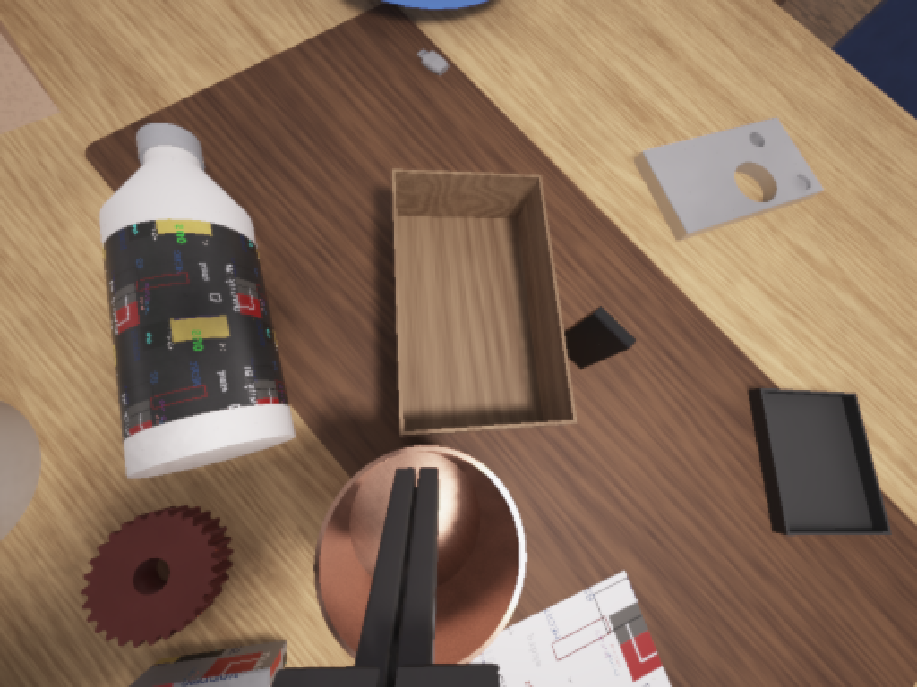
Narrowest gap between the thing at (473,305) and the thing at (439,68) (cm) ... 12.5
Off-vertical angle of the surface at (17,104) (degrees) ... 70
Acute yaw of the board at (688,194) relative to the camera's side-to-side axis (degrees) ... 21
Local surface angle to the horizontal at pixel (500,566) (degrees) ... 89
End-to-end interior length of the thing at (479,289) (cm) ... 14.7
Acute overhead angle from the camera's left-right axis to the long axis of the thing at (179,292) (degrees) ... 73
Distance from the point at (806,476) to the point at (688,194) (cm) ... 21.7
